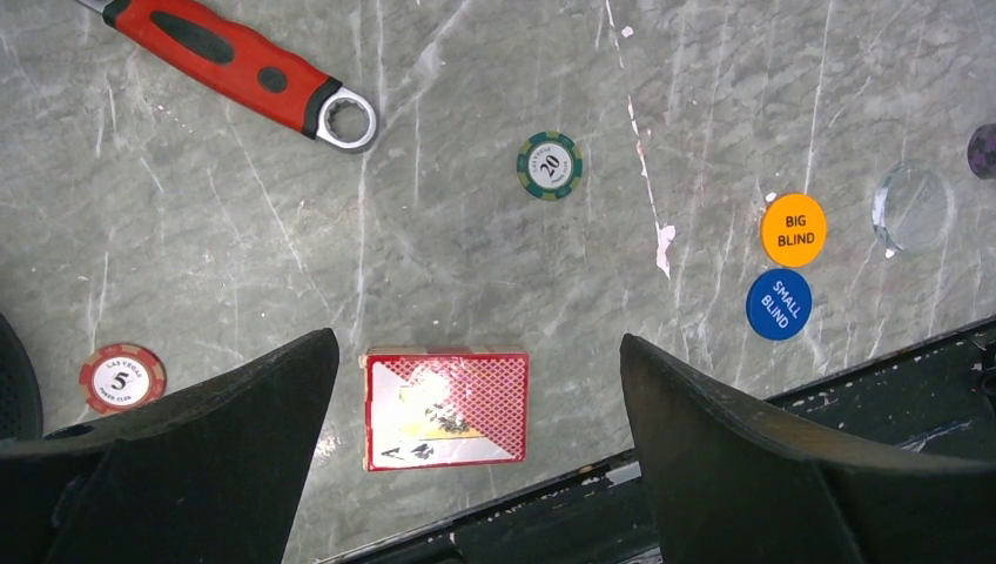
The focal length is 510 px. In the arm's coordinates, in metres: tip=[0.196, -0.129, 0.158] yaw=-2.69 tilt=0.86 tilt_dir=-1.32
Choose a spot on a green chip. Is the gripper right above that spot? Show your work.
Green chip: at (547, 163)
Where the gripper would land: (429, 303)
Gap right in the image ≈ 0.070 m
Gap up in the image ≈ 0.082 m
Image right, in the arm's axes = (cos(yaw), sin(yaw)) = (cos(-2.69), sin(-2.69)) = (-0.900, -0.436)
Image up, in the arm's axes = (-sin(yaw), cos(yaw)) = (0.436, -0.900)
Move = gap right × image right + gap up × image up = 0.070 × (-0.900, -0.436) + 0.082 × (0.436, -0.900) = (-0.027, -0.104) m
Goal = tip + move = (0.196, -0.129) + (-0.027, -0.104) = (0.169, -0.233) m
Distance to move = √((-0.027)² + (-0.104)²) = 0.107 m
Lined up (within 0.02 m)? 0.107 ≥ 0.02, so no
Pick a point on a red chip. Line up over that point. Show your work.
Red chip: at (122, 373)
Where the gripper would land: (429, 303)
Gap right in the image ≈ -0.161 m
Gap up in the image ≈ -0.036 m
Image right, in the arm's axes = (cos(yaw), sin(yaw)) = (cos(-2.69), sin(-2.69)) = (-0.900, -0.436)
Image up, in the arm's axes = (-sin(yaw), cos(yaw)) = (0.436, -0.900)
Move = gap right × image right + gap up × image up = -0.161 × (-0.900, -0.436) + (-0.036) × (0.436, -0.900) = (0.129, 0.103) m
Goal = tip + move = (0.196, -0.129) + (0.129, 0.103) = (0.325, -0.026) m
Distance to move = √(0.129² + 0.103²) = 0.165 m
Lined up before moving (within 0.02 m)? 0.165 ≥ 0.02, so no
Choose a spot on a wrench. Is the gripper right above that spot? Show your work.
Wrench: at (213, 47)
Where the gripper would land: (429, 303)
Gap right in the image ≈ -0.109 m
Gap up in the image ≈ 0.128 m
Image right, in the arm's axes = (cos(yaw), sin(yaw)) = (cos(-2.69), sin(-2.69)) = (-0.900, -0.436)
Image up, in the arm's axes = (-sin(yaw), cos(yaw)) = (0.436, -0.900)
Move = gap right × image right + gap up × image up = -0.109 × (-0.900, -0.436) + 0.128 × (0.436, -0.900) = (0.154, -0.068) m
Goal = tip + move = (0.196, -0.129) + (0.154, -0.068) = (0.350, -0.197) m
Distance to move = √(0.154² + (-0.068)²) = 0.168 m
Lined up (within 0.02 m)? 0.168 ≥ 0.02, so no
